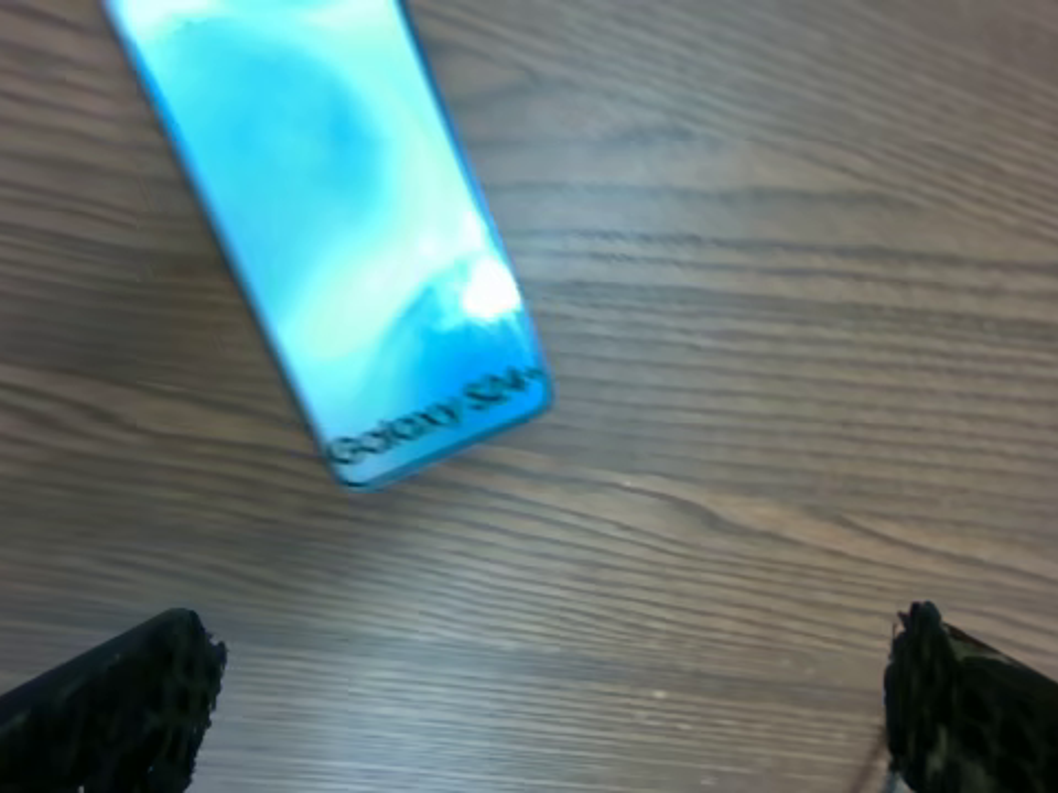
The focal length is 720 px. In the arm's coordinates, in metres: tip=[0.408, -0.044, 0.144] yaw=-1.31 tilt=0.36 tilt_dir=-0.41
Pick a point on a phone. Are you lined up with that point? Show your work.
Phone: pixel (287, 80)
Going straight down, the gripper lands at: (458, 428)
Offset right in the picture: about -0.046 m
Offset up in the picture: about 0.101 m
Picture right, in the arm's axes = (cos(yaw), sin(yaw)) = (cos(-1.31), sin(-1.31)) = (0.258, -0.966)
Picture up, in the arm's axes = (-sin(yaw), cos(yaw)) = (0.966, 0.258)
Move = offset right * picture right + offset up * picture up = -0.046 * (0.258, -0.966) + 0.101 * (0.966, 0.258) = (0.086, 0.070) m
New position = tip + move = (0.408, -0.044) + (0.086, 0.070) = (0.494, 0.026) m
Distance to move = sqrt(0.086^2 + 0.070^2) = 0.111 m
Lined up (within 0.02 m)? 0.111 >= 0.02, so no
